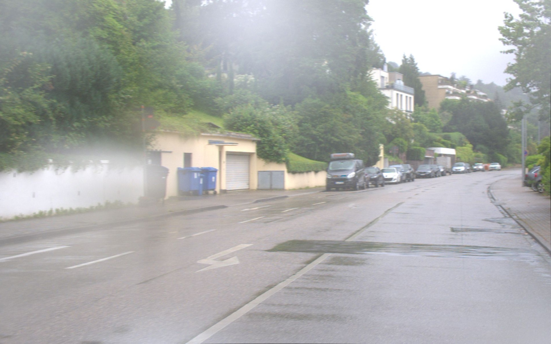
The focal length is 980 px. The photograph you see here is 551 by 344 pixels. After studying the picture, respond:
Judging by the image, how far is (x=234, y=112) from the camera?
2517 inches

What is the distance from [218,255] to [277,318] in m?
6.45

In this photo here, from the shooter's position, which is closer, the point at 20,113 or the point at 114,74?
the point at 20,113

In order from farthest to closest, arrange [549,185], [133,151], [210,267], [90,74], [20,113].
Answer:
[549,185] > [133,151] > [90,74] > [20,113] > [210,267]

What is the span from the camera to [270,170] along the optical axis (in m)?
59.0

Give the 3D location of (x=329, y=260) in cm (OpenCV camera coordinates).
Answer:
(87, 143, 1535)

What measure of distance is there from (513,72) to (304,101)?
162ft

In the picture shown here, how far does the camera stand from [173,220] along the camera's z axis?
91.6 feet

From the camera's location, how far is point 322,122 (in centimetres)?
7237

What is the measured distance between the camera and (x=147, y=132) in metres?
34.9

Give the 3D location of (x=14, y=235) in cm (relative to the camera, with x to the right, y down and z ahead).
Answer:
(-550, 142, 2087)

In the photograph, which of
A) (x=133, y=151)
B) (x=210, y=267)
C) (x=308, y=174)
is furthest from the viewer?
(x=308, y=174)

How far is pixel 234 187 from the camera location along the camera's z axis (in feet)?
177

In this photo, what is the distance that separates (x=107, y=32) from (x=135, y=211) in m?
9.02

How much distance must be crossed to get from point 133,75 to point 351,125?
40.6 meters

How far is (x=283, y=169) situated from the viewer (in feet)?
193

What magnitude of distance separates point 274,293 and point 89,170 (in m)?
19.7

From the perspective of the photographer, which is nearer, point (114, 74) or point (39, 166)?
point (39, 166)

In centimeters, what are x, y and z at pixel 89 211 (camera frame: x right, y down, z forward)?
(-557, 131, 2972)

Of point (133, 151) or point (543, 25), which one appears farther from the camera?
point (133, 151)

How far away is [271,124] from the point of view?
2320 inches

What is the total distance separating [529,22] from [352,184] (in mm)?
33108

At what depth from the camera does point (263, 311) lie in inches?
389
